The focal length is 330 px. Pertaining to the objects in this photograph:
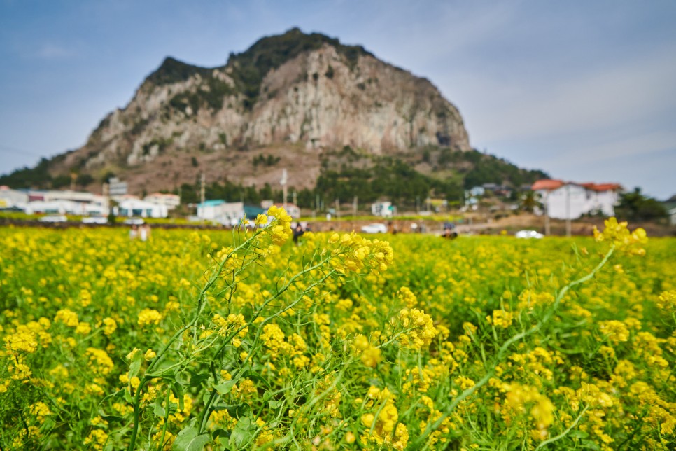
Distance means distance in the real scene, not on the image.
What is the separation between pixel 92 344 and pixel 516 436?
2.68 metres

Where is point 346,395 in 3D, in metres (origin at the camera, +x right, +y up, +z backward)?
(0.04, -0.79, -1.53)

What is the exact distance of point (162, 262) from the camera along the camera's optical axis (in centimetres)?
544

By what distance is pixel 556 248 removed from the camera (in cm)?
1132

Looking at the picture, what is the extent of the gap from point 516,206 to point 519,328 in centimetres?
8175

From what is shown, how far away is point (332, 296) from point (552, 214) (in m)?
57.9

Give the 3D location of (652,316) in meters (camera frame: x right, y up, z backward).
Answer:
(3.13, -0.91, -3.27)

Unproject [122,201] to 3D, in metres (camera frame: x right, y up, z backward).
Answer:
(-45.12, 5.06, -68.94)

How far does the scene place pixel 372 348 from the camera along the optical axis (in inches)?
27.5

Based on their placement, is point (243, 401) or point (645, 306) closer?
point (243, 401)

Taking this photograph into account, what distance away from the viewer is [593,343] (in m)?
2.17

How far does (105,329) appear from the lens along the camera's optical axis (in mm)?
2104

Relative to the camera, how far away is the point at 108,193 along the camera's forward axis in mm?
63969

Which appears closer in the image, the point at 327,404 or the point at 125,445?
the point at 327,404

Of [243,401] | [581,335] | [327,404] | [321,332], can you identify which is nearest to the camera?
[327,404]

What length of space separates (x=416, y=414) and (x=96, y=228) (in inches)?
777

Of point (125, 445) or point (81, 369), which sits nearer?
point (125, 445)

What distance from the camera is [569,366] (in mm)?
2369

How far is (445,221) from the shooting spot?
150ft

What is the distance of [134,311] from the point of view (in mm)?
2670

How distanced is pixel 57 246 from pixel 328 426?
8615 millimetres

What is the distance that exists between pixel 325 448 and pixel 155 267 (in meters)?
4.70

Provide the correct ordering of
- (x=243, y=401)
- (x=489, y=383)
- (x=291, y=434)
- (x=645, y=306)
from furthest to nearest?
(x=645, y=306) > (x=489, y=383) > (x=243, y=401) > (x=291, y=434)
